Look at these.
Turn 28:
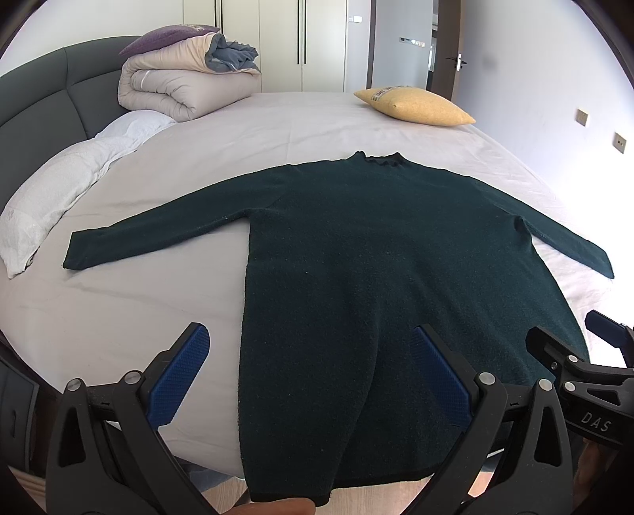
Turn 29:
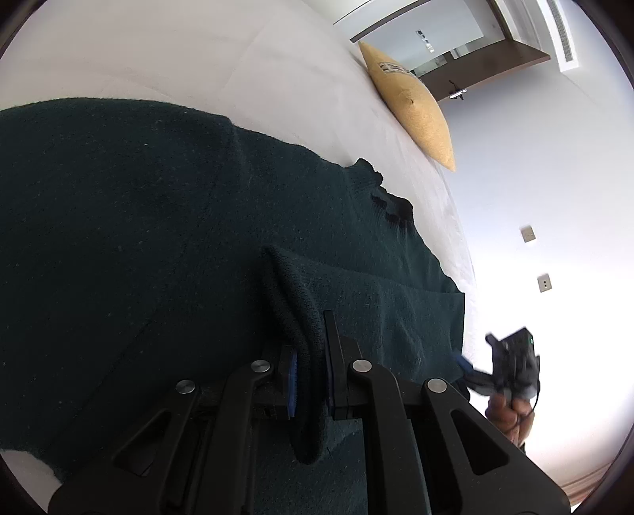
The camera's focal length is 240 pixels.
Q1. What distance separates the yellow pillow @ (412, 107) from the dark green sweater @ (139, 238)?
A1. Going straight from the yellow pillow @ (412, 107) to the dark green sweater @ (139, 238) covers 0.643 m.

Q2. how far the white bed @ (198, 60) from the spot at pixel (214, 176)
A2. The 3D distance between the white bed @ (198, 60) and the spot at pixel (214, 176) comes to 0.147 m.

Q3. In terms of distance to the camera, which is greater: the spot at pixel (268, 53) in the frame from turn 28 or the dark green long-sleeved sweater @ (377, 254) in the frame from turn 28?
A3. Of the spot at pixel (268, 53) in the frame from turn 28 and the dark green long-sleeved sweater @ (377, 254) in the frame from turn 28, the one with the larger depth is the spot at pixel (268, 53) in the frame from turn 28.

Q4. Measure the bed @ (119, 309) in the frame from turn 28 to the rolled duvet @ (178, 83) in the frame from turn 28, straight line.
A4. The distance from the bed @ (119, 309) in the frame from turn 28 to the rolled duvet @ (178, 83) in the frame from turn 28 is 1.201 m.

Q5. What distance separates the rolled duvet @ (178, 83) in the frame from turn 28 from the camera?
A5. The range from the camera to the rolled duvet @ (178, 83) in the frame from turn 28 is 0.878 m.

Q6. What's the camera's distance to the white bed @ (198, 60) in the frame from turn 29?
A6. The white bed @ (198, 60) in the frame from turn 29 sits 0.153 m from the camera.

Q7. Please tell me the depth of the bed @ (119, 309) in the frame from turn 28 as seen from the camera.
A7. The distance between the lens and the bed @ (119, 309) in the frame from turn 28 is 0.247 m.

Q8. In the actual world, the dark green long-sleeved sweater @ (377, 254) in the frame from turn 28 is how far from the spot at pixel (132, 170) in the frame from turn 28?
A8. As the crow flies, the dark green long-sleeved sweater @ (377, 254) in the frame from turn 28 to the spot at pixel (132, 170) in the frame from turn 28 is 0.727 m.

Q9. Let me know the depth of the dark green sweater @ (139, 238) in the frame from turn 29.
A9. Seen from the camera, the dark green sweater @ (139, 238) in the frame from turn 29 lies at a depth of 0.091 m.

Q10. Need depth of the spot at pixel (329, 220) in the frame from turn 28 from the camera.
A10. Judging by eye, the spot at pixel (329, 220) in the frame from turn 28 is 0.359 m from the camera.

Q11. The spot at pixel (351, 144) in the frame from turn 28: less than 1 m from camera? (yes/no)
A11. yes

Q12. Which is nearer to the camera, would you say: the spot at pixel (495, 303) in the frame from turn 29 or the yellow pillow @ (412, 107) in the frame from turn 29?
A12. Looking at the spot at pixel (495, 303) in the frame from turn 29 and the yellow pillow @ (412, 107) in the frame from turn 29, the camera sits closer to the yellow pillow @ (412, 107) in the frame from turn 29.

